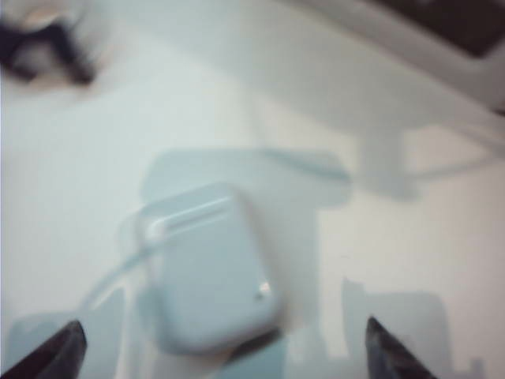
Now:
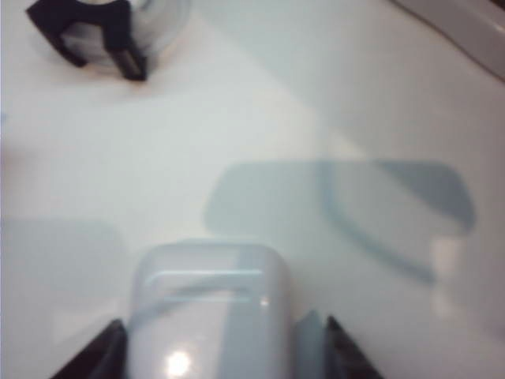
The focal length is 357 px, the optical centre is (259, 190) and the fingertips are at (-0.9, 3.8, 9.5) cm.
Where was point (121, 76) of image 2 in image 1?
[69, 84]
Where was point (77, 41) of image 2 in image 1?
[24, 63]
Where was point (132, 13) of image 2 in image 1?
[68, 32]
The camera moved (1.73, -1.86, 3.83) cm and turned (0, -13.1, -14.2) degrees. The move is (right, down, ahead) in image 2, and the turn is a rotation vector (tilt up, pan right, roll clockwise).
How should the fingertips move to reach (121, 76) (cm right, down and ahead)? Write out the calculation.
Same point in image 1: (69, 84)
Lens distortion: small
Without the rotation = (69, 84) rotated by (0, 13.1, 14.2) degrees = (191, 62)
Shift in x = 191 - 121 = 70 px
Pixels from centre = 191 - 259 = -68 px
Depth = (focal length * move right - pixels from centre * move ahead) / shift = (357 * 1.73 - (-68) * 3.83) / 70 = (617.61 - (-260.44)) / 70 = 878.05 / 70 = 12.5 cm
Right of the camera = (x - centre x) * depth / focal length = (121 - 259) * 12.5 / 357 = -4.8 cm
Down from the camera = (y - centre y) * depth / focal length = (76 - 190) * 12.5 / 357 = -4.0 cm
Offset = (right, down, depth) - fingertips = (-4.8, -4.0, 12.5) - (-0.9, 3.8, 9.5) = (-3.9, -7.8, 3.0) cm
Between the fingers? no
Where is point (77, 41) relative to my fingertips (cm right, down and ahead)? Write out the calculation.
Same point in image 1: (24, 63)
Lens distortion: small
Without the rotation = (24, 63) rotated by (0, 13.1, 14.2) degrees = (159, 37)
Shift in x = 159 - 77 = 82 px
Pixels from centre = 159 - 259 = -100 px
Depth = (focal length * move right - pixels from centre * move ahead) / shift = (357 * 1.73 - (-100) * 3.83) / 82 = (617.61 - (-383)) / 82 = 1000.61 / 82 = 12.2 cm
Right of the camera ~ -6.1 cm
Down from the camera ~ -5.0 cm
Offset = (right, down, depth) - fingertips = (-6.1, -5.0, 12.2) - (-0.9, 3.8, 9.5) = (-5.2, -8.8, 2.7) cm
Between the fingers? no
